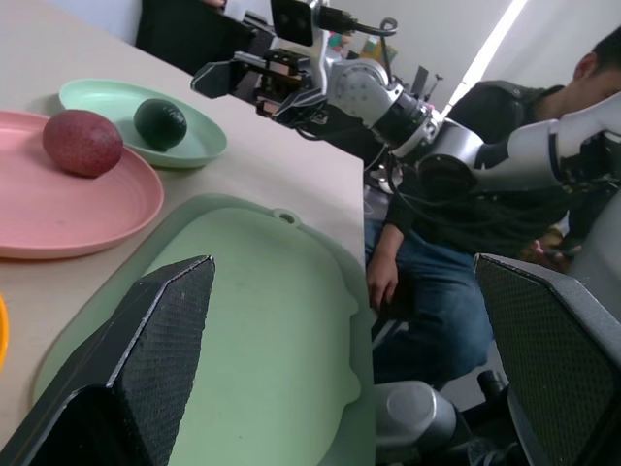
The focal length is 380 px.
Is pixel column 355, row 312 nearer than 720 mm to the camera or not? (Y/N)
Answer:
Y.
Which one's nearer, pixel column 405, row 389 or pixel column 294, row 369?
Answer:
pixel column 294, row 369
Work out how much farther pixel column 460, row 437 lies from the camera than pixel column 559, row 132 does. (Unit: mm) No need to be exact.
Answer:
61
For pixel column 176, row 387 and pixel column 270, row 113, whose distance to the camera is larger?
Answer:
pixel column 270, row 113
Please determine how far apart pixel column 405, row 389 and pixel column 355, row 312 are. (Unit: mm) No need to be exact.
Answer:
180
